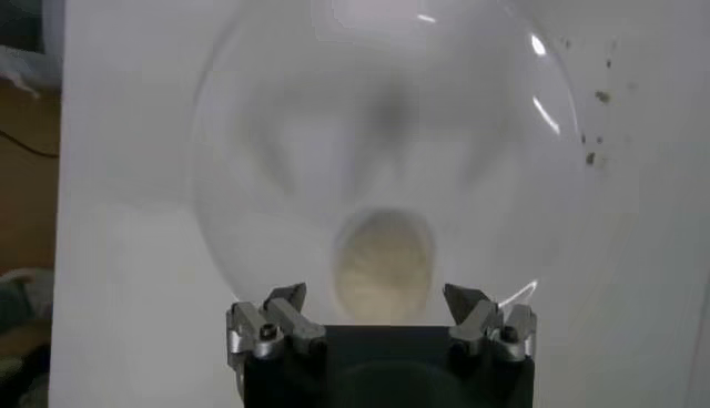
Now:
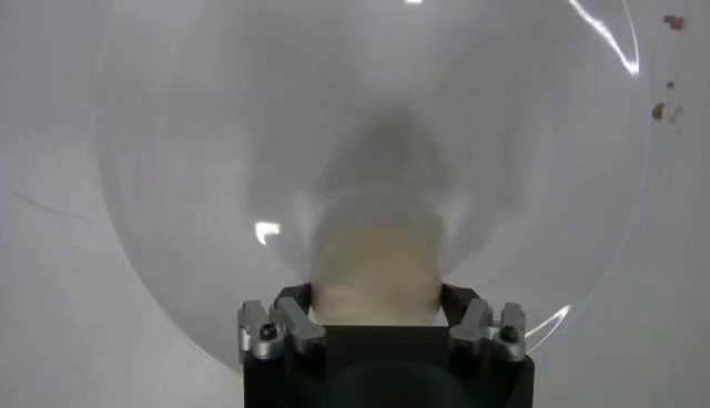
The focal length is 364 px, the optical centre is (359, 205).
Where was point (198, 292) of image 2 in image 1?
[246, 275]
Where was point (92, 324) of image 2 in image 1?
[160, 297]
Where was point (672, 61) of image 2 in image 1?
[601, 123]
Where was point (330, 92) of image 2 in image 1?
[357, 130]
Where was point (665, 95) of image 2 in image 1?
[595, 148]
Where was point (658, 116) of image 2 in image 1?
[590, 162]
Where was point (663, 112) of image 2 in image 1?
[594, 160]
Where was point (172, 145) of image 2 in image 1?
[238, 162]
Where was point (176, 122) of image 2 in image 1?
[243, 145]
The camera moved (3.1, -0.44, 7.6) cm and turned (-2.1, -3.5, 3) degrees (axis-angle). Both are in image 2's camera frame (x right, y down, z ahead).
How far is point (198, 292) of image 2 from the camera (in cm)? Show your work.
Same point in image 1: (246, 275)
Lens distortion: small
With the camera's turn undone = (246, 275) rotated by (2.1, 3.5, -3) degrees = (274, 265)
Shift in x = 274 − 198 = 76 px
Pixels from centre = 274 − 359 = -85 px
Depth = (focal length × move right − pixels from centre × move ahead) / shift = (364 × 3.1 − (-85) × 7.6) / 76 = (1128.4 − (-646)) / 76 = 1774.4 / 76 = 23.3 cm
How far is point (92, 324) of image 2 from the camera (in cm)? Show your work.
Same point in image 1: (160, 297)
Lens distortion: small
With the camera's turn undone = (160, 297) rotated by (2.1, 3.5, -3) degrees = (194, 290)
Shift in x = 194 − 92 = 102 px
Pixels from centre = 194 − 359 = -165 px
Depth = (focal length × move right − pixels from centre × move ahead) / shift = (364 × 3.1 − (-165) × 7.6) / 102 = (1128.4 − (-1254)) / 102 = 2382.4 / 102 = 23.4 cm
